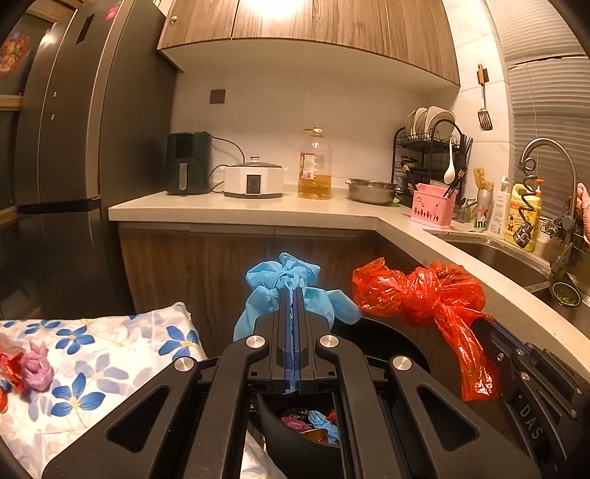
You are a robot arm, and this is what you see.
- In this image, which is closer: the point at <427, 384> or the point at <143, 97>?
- the point at <427, 384>
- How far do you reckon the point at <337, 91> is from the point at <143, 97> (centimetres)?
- 102.3 cm
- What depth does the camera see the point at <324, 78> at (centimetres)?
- 109.1 cm
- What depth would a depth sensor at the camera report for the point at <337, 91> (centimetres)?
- 112.1 cm
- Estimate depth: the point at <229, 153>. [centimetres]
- 117.2 cm
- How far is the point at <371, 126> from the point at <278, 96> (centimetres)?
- 55.6 cm
